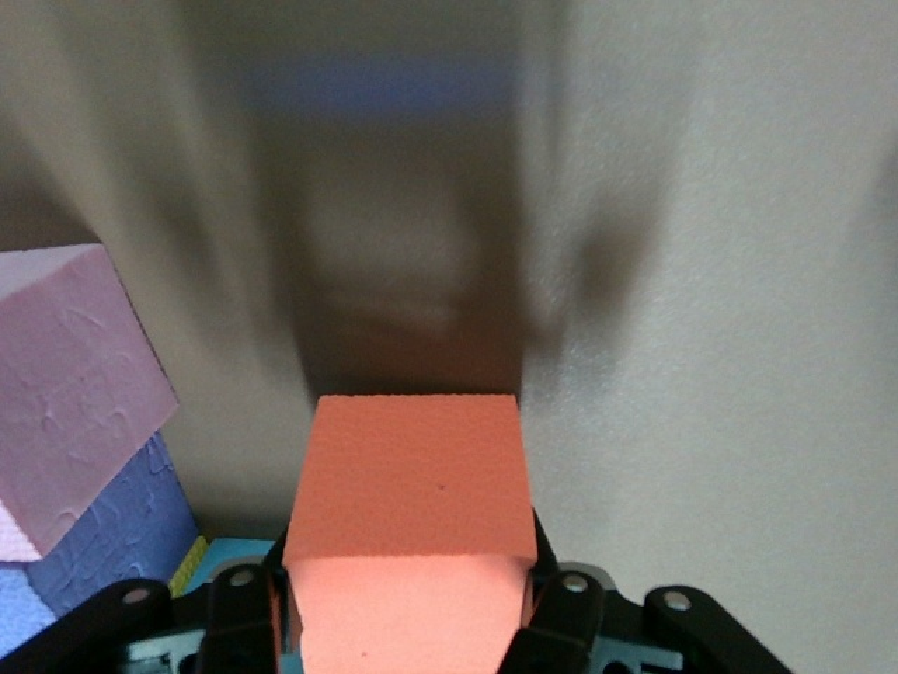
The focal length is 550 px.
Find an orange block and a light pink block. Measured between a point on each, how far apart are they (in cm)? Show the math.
Orange block: at (410, 555), depth ~ 11.7 cm
Light pink block: at (86, 392), depth ~ 15.1 cm
Gap across the image ~ 9.9 cm
Depth gap = 15.1 - 11.7 = 3.4 cm
Straight-line distance = sqrt(gap across the image**2 + depth gap**2) = sqrt(9.9**2 + 3.4**2) = 10.5 cm
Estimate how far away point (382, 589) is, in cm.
12.2
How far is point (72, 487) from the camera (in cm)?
14.7
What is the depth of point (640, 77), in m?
0.119
